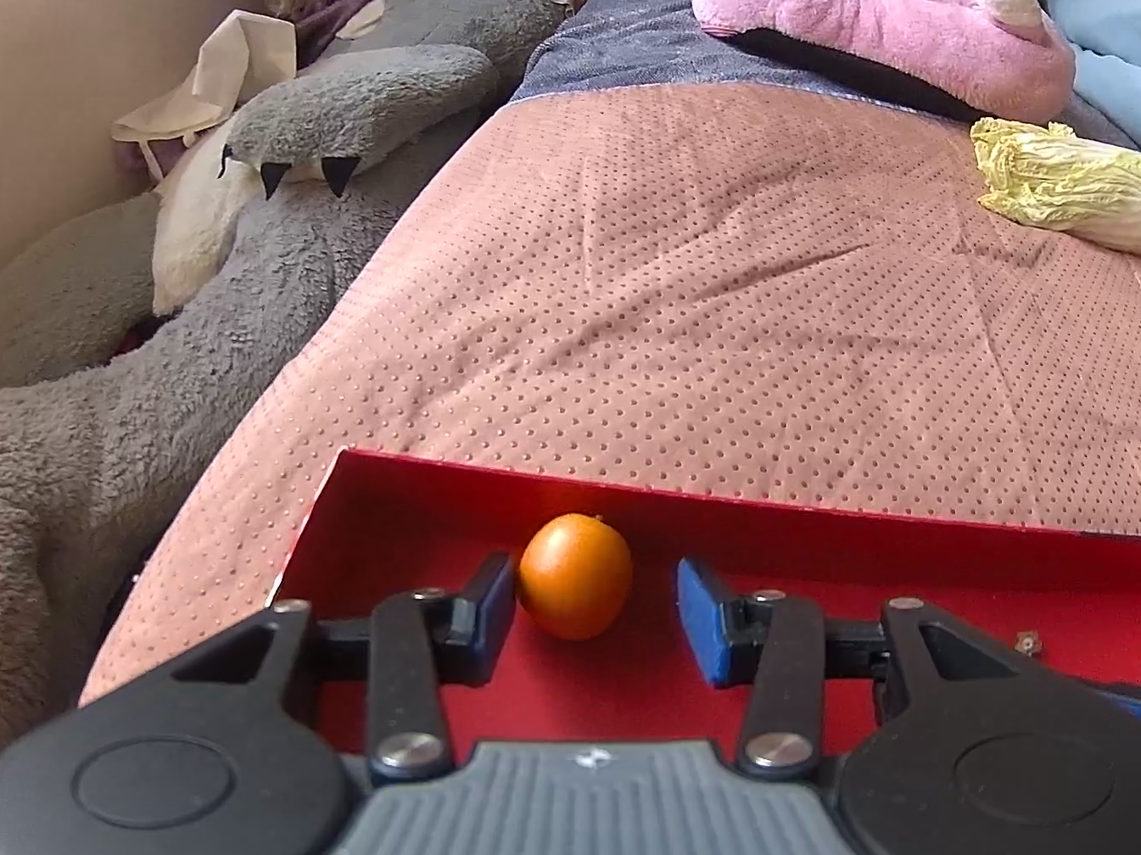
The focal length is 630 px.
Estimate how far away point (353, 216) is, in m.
0.600
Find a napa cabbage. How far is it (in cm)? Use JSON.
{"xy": [1083, 187], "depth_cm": 31.4}
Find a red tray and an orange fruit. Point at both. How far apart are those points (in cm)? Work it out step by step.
Red tray: pixel (884, 564), depth ≈ 17.5 cm
Orange fruit: pixel (576, 587), depth ≈ 15.2 cm
Gap across the image ≈ 9.3 cm
Depth gap = 17.5 - 15.2 = 2.3 cm
Distance = √(gap across the image² + depth gap²) = √(9.3² + 2.3²) = 9.6 cm
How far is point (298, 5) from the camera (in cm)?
97.5
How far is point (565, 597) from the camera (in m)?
0.152
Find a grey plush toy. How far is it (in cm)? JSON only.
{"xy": [163, 301], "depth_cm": 63.6}
